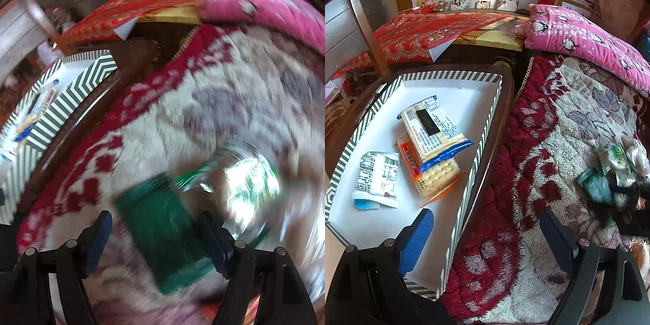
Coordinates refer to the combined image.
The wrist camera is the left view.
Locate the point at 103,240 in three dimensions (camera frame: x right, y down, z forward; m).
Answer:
(-0.038, 0.051, 0.086)

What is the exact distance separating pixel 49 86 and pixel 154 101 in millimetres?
201

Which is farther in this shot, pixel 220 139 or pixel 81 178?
pixel 81 178

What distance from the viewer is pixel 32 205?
0.579ft

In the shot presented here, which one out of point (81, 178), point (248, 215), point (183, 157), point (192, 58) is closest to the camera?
point (248, 215)

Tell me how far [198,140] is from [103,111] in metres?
0.152

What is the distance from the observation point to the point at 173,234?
10.8cm

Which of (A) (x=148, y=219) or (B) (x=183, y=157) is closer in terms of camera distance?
(A) (x=148, y=219)

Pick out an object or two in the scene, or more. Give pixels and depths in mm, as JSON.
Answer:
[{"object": "green packet", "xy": [164, 230], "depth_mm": 111}]

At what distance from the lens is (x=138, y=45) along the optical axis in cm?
24.0

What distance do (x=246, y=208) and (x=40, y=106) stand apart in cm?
27.9

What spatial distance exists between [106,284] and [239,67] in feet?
1.043

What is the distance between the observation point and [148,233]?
114 millimetres

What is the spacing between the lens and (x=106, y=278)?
0.352 ft

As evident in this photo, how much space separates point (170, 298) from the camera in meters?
0.093

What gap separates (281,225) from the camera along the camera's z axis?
0.312ft

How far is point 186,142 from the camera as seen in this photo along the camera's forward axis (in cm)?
14.1

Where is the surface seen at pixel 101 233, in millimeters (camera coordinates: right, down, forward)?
(-38, 44, 83)
